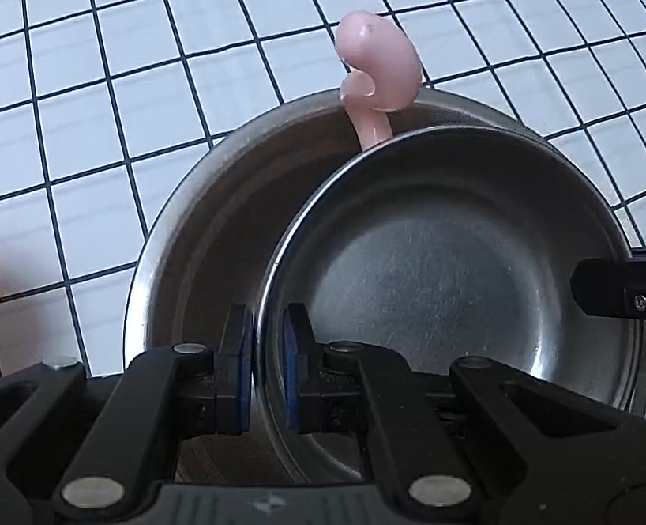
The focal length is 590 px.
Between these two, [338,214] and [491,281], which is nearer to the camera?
[338,214]

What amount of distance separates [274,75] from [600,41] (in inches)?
8.08

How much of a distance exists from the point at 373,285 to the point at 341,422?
3.27 inches

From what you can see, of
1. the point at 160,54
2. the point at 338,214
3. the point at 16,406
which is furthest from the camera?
the point at 160,54

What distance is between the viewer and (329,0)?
295 millimetres

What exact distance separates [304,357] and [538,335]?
110 mm

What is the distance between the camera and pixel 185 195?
0.639 feet

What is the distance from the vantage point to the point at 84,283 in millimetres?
235

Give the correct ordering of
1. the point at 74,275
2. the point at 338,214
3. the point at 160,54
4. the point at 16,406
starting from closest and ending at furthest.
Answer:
the point at 16,406 → the point at 338,214 → the point at 74,275 → the point at 160,54

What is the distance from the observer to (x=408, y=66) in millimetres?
165

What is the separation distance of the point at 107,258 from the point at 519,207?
0.165 metres

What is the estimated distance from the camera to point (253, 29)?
283 mm

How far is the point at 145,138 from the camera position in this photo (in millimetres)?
257

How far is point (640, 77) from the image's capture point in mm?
314

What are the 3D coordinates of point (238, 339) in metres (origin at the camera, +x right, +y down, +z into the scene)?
(-0.018, 0.017, 0.126)

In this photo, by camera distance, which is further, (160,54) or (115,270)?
(160,54)

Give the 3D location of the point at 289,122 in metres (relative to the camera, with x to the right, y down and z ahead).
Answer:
(-0.012, -0.049, 0.205)

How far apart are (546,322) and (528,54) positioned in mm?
178

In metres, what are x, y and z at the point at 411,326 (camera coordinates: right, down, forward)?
(0.028, 0.021, 0.187)

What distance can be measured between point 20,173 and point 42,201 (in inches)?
0.73

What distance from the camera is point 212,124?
0.264 m

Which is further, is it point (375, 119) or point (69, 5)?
point (69, 5)

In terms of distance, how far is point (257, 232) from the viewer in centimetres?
20.7
